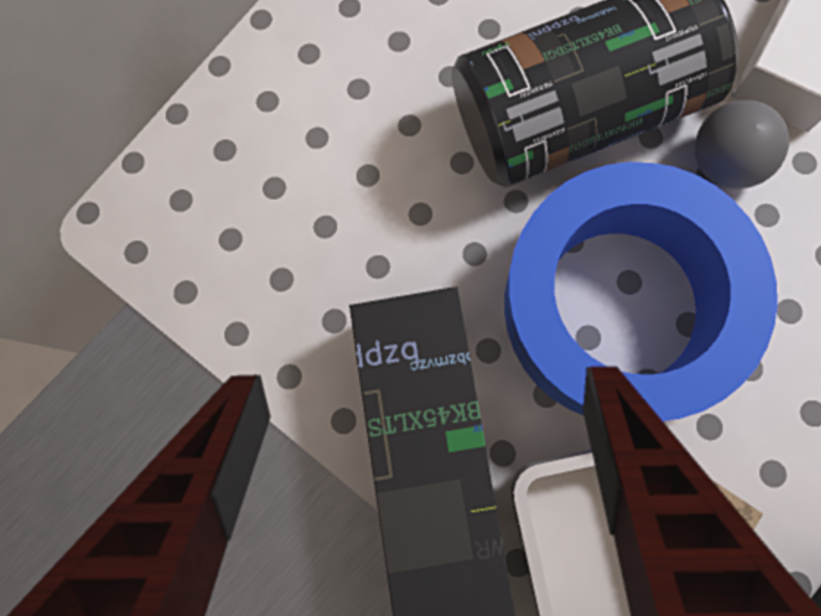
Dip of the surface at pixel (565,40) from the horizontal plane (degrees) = 16
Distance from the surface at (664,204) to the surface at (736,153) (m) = 0.048
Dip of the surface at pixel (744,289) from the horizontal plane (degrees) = 0
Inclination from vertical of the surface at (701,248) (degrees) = 0
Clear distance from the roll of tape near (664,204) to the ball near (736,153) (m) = 0.017
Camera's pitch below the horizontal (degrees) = 79
